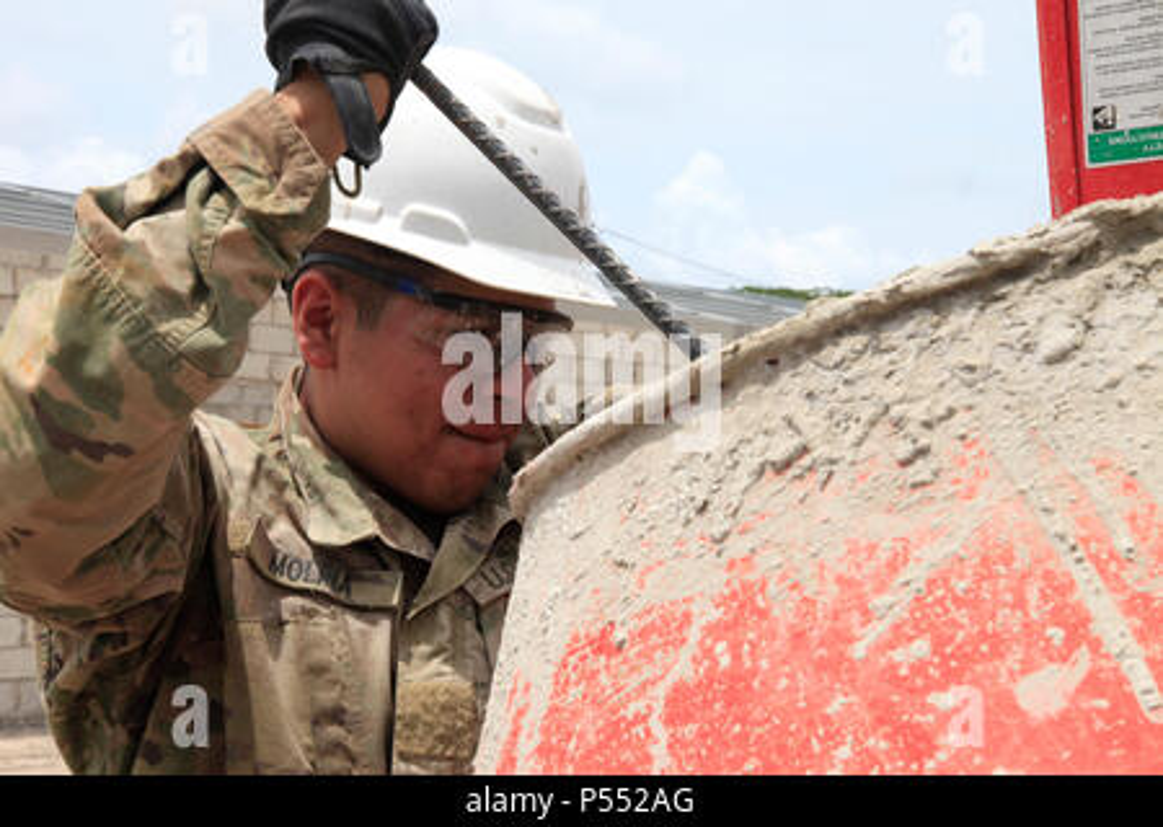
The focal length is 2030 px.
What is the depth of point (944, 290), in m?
0.750
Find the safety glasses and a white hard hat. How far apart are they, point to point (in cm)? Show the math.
Safety glasses: at (458, 316), depth ≈ 121.4 cm
White hard hat: at (471, 192), depth ≈ 128.3 cm
Gap in the image plane ≈ 8.2 cm
Depth gap = 128.3 - 121.4 = 6.9 cm
Total distance = √(gap in the image plane² + depth gap²) = √(8.2² + 6.9²) = 10.7 cm
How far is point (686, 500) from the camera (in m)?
0.770
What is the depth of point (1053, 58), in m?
1.273
